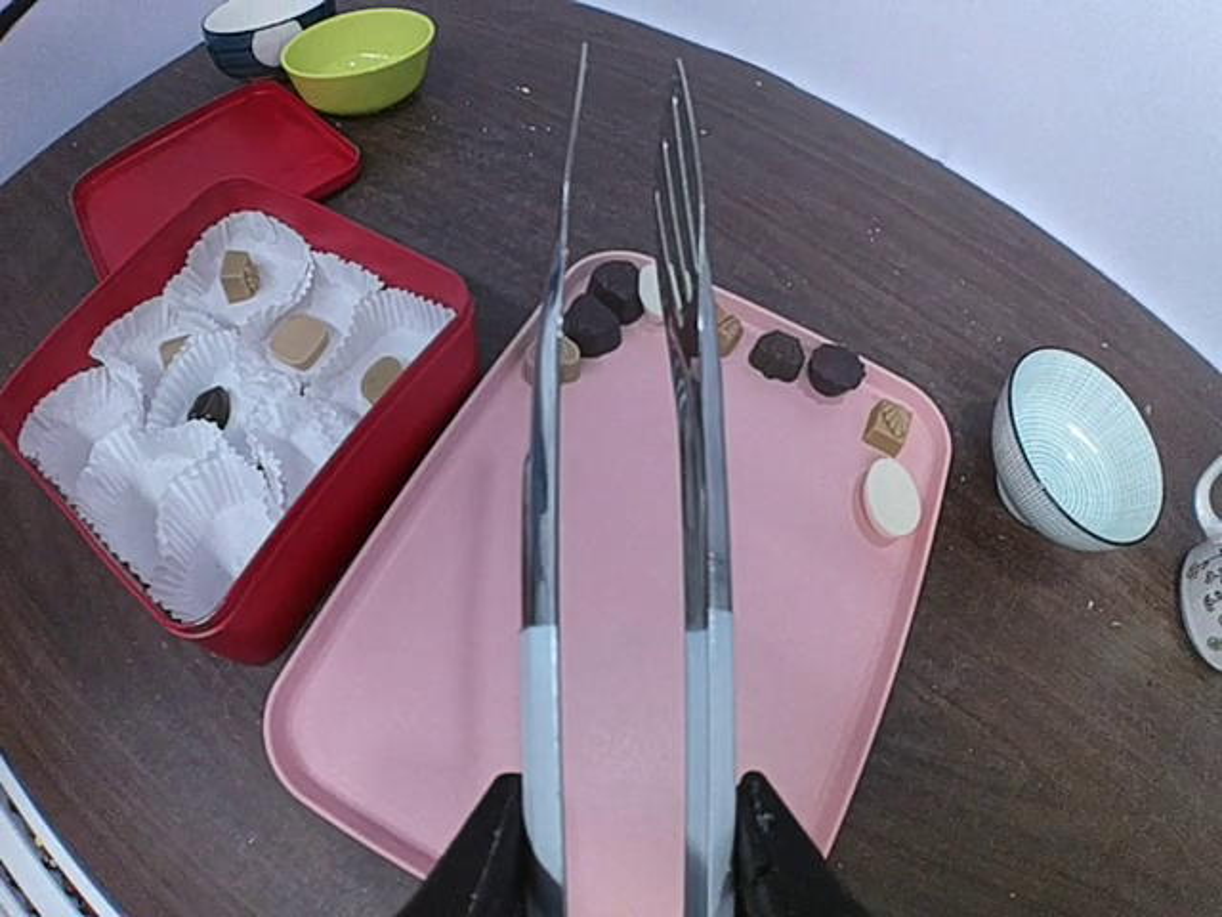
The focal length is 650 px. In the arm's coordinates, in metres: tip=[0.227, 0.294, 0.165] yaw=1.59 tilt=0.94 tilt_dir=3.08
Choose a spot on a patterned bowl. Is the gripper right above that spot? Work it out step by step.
Patterned bowl: pixel (1075, 453)
Going straight down, the gripper lands at: (590, 797)
Gap right in the image ≈ 0.273 m
Gap up in the image ≈ 0.152 m
Image right, in the arm's axes = (cos(yaw), sin(yaw)) = (cos(1.59), sin(1.59)) = (-0.019, 1.000)
Image up, in the arm's axes = (-sin(yaw), cos(yaw)) = (-1.000, -0.019)
Move = gap right × image right + gap up × image up = 0.273 × (-0.019, 1.000) + 0.152 × (-1.000, -0.019) = (-0.157, 0.270) m
Target = tip + move = (0.227, 0.294) + (-0.157, 0.270) = (0.070, 0.564) m
Distance to move = √((-0.157)² + 0.270²) = 0.312 m
Lined up (within 0.02 m)? 0.312 ≥ 0.02, so no
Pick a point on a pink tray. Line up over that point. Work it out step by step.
Pink tray: pixel (392, 705)
Going straight down, the gripper lands at: (590, 797)
Gap right in the image ≈ -0.078 m
Gap up in the image ≈ 0.033 m
Image right, in the arm's axes = (cos(yaw), sin(yaw)) = (cos(1.59), sin(1.59)) = (-0.019, 1.000)
Image up, in the arm's axes = (-sin(yaw), cos(yaw)) = (-1.000, -0.019)
Move = gap right × image right + gap up × image up = -0.078 × (-0.019, 1.000) + 0.033 × (-1.000, -0.019) = (-0.032, -0.079) m
Target = tip + move = (0.227, 0.294) + (-0.032, -0.079) = (0.195, 0.215) m
Distance to move = √((-0.032)² + (-0.079)²) = 0.085 m
Lined up already (within 0.02 m)? 0.085 ≥ 0.02, so no
